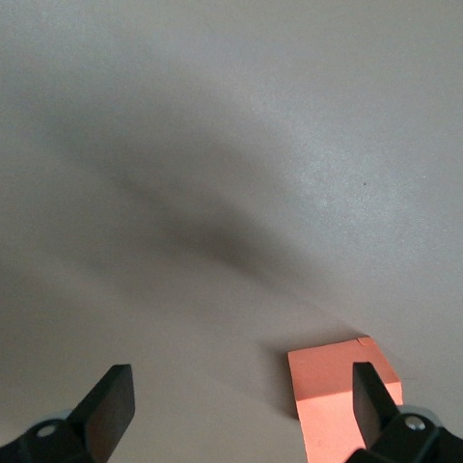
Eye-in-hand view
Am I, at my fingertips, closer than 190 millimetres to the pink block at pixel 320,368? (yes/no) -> yes
